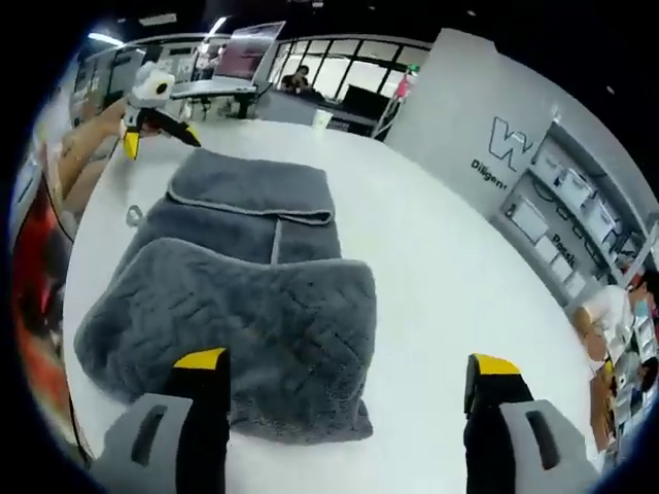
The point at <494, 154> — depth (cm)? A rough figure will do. 183 centimeters
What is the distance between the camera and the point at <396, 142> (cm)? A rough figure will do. 244 centimeters
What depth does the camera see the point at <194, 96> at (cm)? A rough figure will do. 38 centimeters
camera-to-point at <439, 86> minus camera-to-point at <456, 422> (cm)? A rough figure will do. 169 centimeters
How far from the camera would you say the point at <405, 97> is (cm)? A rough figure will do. 213 centimeters
